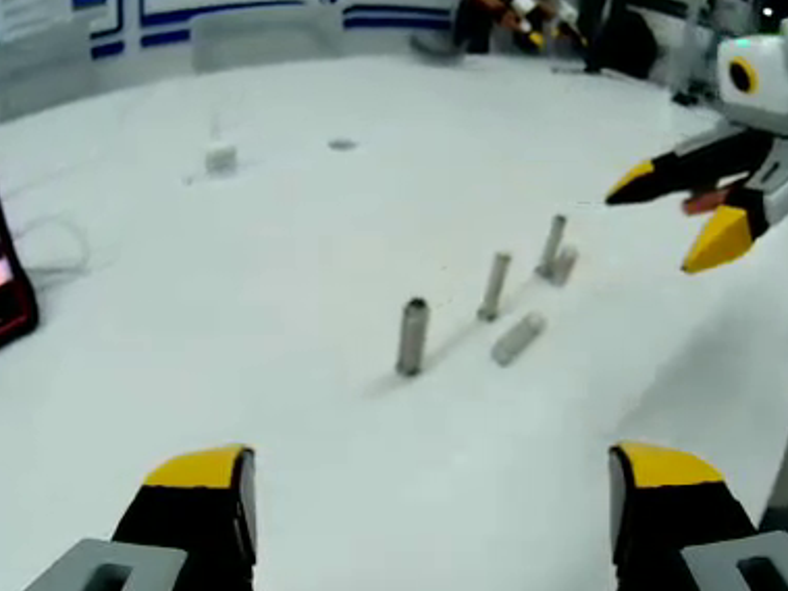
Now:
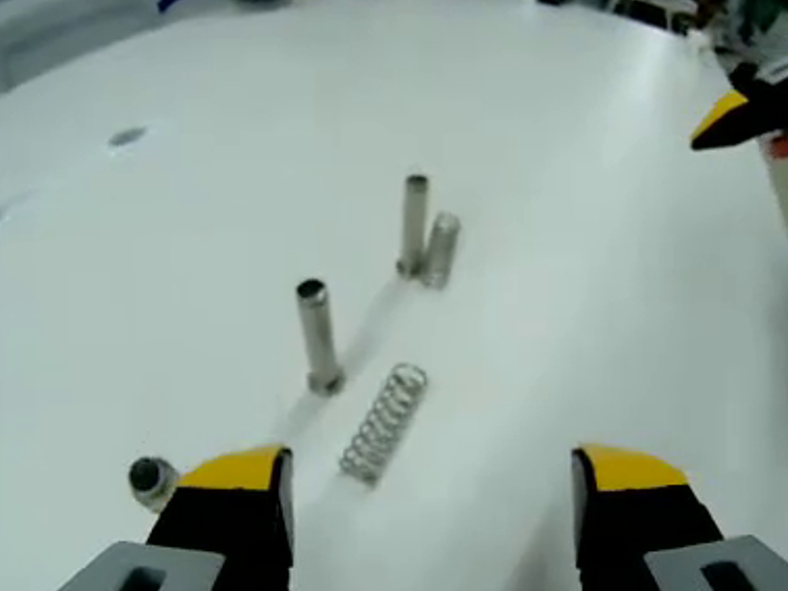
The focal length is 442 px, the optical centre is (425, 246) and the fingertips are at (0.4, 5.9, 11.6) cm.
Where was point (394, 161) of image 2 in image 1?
[543, 213]
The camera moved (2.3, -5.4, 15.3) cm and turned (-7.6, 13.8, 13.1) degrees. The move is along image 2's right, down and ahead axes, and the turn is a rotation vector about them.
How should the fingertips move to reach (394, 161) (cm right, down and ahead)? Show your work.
In image 1: (543, 213)
Lens distortion: too large to triangulate
Depth by eye ≈ 33.7 cm
Right of the camera = (x − centre x) × depth ÷ focal length = (394 − 425) × 33.7 ÷ 442 = -2.4 cm
Down from the camera = (y − centre y) × depth ÷ focal length = (161 − 246) × 33.7 ÷ 442 = -6.5 cm
From the fingertips = (right, down, depth) − fingertips = (-2.4, -6.5, 33.7) − (0.4, 5.9, 11.6) = (-2.8, -12.4, 22.1) cm
If I closed now, would that point be between the fingertips? no
